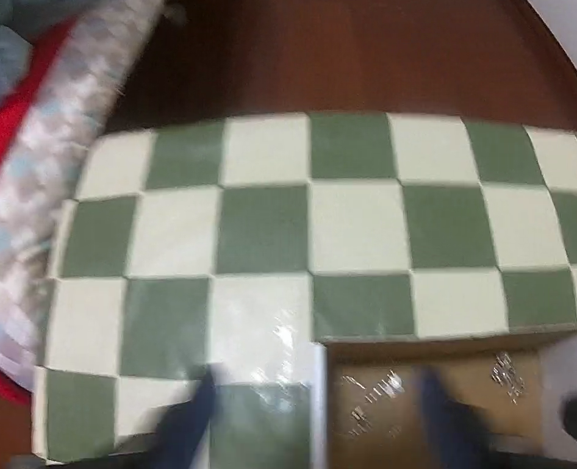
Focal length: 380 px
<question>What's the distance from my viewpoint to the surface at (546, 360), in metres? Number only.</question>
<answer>0.223</answer>
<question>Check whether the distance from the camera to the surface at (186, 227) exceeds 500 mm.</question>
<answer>no</answer>
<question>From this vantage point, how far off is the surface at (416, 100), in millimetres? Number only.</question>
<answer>944</answer>
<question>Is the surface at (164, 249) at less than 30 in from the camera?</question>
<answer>yes</answer>
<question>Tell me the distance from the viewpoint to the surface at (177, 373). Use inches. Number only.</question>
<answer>10.0</answer>
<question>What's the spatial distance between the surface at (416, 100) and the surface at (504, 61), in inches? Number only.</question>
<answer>17.6</answer>
